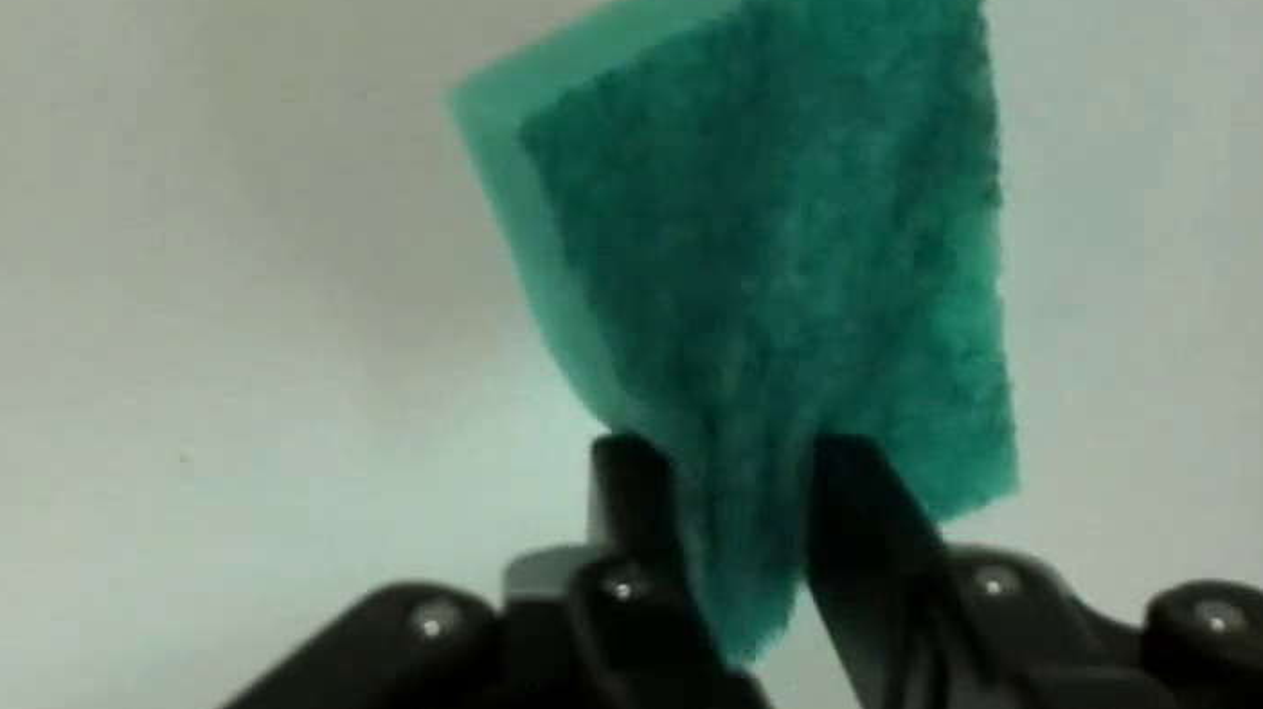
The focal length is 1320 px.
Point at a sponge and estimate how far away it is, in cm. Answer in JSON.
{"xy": [772, 180], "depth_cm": 14.9}
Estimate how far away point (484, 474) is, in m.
0.24
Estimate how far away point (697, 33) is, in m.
0.14
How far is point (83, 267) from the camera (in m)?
0.20
